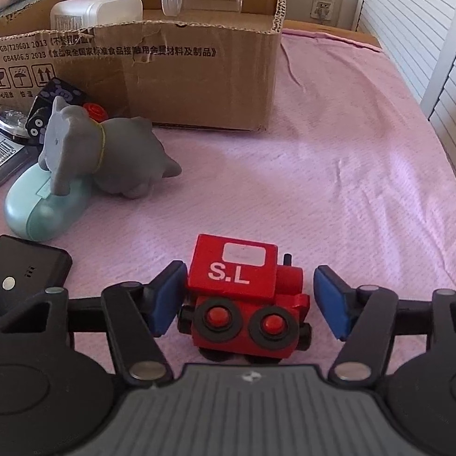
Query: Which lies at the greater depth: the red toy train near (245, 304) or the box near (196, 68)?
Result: Farther: the box
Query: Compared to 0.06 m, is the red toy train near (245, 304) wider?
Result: No
